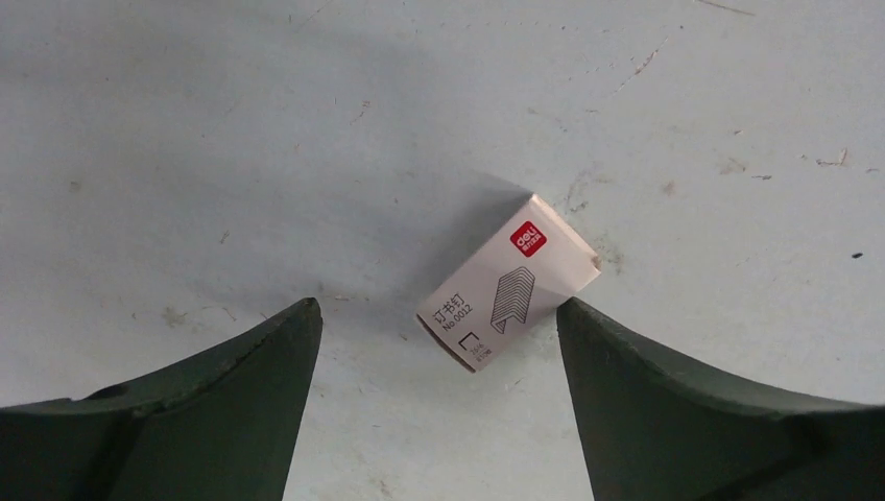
[INFO] the small white cardboard box seen at (532,265) depth (from camera) (cm): 13.4
